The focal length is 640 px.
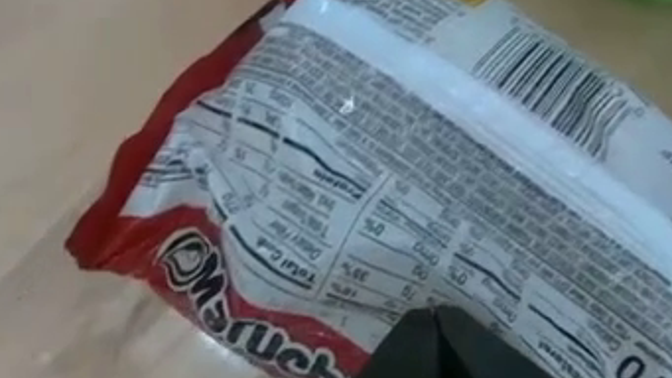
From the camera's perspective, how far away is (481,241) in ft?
0.354

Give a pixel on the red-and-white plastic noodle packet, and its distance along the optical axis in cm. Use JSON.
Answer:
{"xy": [436, 235], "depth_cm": 10.8}

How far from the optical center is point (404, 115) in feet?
0.372

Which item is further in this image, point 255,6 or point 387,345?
point 255,6

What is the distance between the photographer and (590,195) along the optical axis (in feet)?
0.367

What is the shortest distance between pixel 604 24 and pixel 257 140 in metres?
0.120

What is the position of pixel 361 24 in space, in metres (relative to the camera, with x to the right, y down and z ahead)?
(0.005, -0.030, 0.120)

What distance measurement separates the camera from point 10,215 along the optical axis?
164 mm

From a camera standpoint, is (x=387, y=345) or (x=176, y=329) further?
(x=176, y=329)

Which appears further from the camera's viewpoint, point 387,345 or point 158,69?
point 158,69

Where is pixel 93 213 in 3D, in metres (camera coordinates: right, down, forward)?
(-0.045, 0.005, 0.124)

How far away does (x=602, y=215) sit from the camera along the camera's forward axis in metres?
0.111

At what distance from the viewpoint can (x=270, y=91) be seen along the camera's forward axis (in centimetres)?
11.8

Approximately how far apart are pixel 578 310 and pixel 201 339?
9.2 centimetres

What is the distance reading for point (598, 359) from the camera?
0.340 ft

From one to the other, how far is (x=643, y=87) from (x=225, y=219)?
0.426 feet

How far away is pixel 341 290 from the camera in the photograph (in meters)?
0.109
